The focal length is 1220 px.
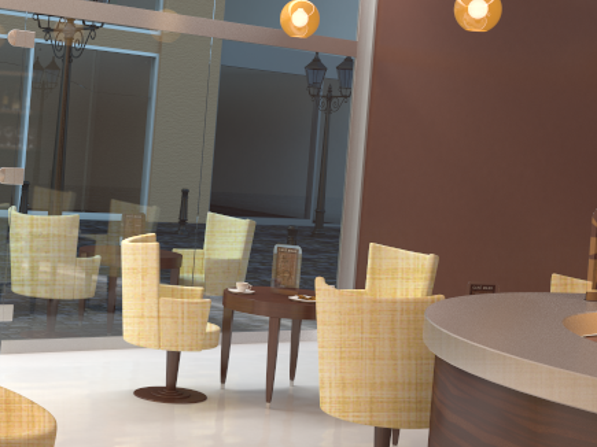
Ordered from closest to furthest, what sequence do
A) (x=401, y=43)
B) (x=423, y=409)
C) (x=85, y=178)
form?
1. (x=423, y=409)
2. (x=85, y=178)
3. (x=401, y=43)

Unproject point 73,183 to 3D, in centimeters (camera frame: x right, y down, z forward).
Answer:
(-169, -30, 907)

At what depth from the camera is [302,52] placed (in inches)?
406

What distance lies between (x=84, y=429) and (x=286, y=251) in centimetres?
200

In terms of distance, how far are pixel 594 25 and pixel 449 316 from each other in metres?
4.79

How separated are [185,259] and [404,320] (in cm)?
409

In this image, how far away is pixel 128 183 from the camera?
369 inches

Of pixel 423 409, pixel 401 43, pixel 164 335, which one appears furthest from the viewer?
pixel 401 43

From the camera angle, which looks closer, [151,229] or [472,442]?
[472,442]

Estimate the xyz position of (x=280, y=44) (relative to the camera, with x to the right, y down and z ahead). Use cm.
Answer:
(-15, -150, 1014)

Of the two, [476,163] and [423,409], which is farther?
[476,163]

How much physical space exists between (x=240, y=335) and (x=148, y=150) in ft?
5.93

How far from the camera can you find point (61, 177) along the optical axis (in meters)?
9.00

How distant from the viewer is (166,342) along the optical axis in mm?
7605

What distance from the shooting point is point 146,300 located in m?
7.61

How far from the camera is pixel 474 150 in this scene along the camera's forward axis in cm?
974

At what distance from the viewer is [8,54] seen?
28.3ft

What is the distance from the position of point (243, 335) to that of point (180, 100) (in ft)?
6.74

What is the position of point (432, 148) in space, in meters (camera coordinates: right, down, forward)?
(1.11, -0.62, 10.10)

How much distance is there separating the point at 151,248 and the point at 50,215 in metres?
1.73

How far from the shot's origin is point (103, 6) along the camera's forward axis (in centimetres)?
906

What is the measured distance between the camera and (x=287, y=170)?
10334 mm

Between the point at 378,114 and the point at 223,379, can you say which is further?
the point at 378,114
